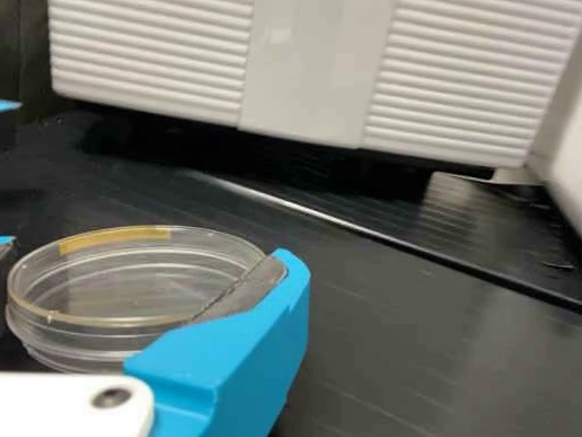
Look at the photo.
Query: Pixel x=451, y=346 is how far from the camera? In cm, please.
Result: about 22.2 cm
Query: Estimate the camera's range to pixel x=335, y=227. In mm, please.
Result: about 299 mm
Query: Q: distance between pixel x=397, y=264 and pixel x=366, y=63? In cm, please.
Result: about 12.4 cm
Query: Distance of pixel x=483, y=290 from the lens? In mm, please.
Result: about 267 mm
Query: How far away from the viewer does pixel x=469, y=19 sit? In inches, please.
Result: about 11.4 in
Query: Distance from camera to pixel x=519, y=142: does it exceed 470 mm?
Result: no
